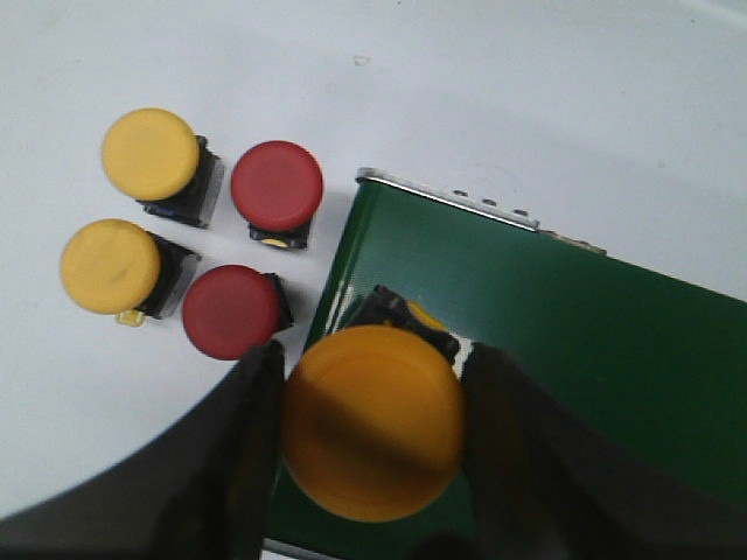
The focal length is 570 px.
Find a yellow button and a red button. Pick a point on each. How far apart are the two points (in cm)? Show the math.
Yellow button: pixel (152, 151), depth: about 23.4 cm
Red button: pixel (276, 180), depth: about 23.7 cm
Offset in the image plane: about 5.1 cm
Depth offset = 23.7 - 23.4 = 0.3 cm
Total distance = sqrt(offset in the image plane^2 + depth offset^2) = sqrt(5.1^2 + 0.3^2) = 5.1 cm
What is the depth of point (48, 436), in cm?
29.0
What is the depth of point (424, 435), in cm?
11.5
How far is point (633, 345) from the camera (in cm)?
24.6
